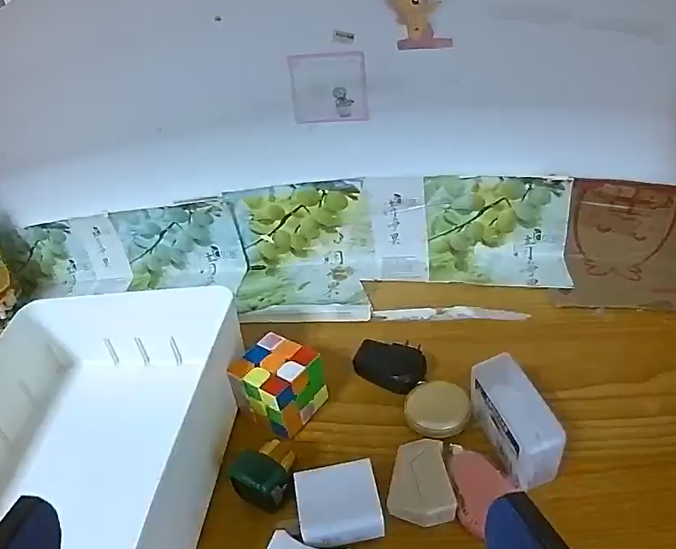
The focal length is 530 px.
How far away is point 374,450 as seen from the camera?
0.404 metres

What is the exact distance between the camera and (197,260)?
0.637 metres

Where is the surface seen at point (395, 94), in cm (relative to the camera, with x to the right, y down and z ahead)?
(5.9, -17.7, 49.7)

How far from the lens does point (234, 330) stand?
44.2cm

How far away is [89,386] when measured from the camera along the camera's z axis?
499 mm

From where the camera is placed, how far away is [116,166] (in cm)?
57.1

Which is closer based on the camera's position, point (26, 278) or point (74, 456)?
point (74, 456)

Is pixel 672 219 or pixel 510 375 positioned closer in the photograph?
pixel 510 375

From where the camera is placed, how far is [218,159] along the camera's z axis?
0.557 meters

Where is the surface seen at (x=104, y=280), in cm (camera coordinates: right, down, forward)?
(-31.3, 0.2, 66.6)

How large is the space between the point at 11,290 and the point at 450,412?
591 mm

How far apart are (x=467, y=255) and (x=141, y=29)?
1.402 feet

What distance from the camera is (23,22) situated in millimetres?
466

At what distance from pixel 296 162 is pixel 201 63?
0.144 m

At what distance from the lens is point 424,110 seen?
0.502 meters

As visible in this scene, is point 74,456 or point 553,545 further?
point 74,456

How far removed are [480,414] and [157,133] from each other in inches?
17.02

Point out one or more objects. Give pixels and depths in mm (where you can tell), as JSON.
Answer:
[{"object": "empty white tray", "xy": [221, 429], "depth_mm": 401}, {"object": "white adapter", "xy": [338, 502], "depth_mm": 335}, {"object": "gold round tin", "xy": [436, 410], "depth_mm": 409}, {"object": "colour cube", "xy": [278, 384], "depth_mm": 399}, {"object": "beige case", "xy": [422, 482], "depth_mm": 347}, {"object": "clear white box", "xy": [516, 421]}]
